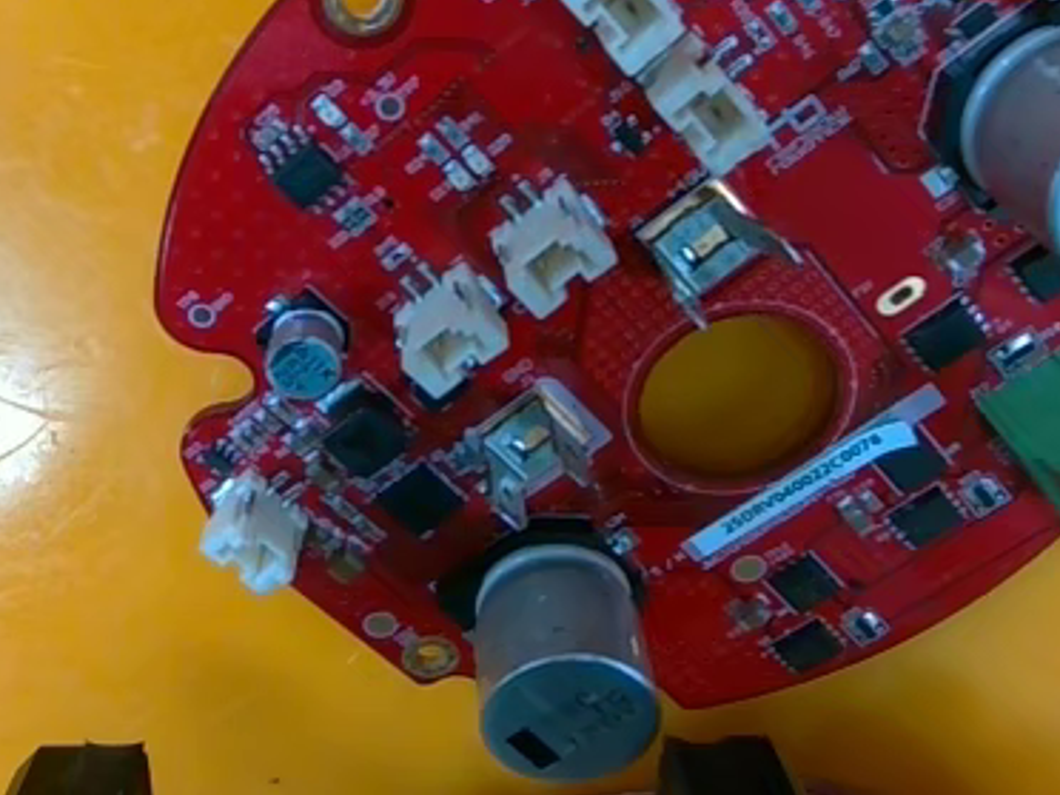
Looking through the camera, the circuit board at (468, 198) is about 9.2 cm away.
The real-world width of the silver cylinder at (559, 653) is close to 1.5 cm.
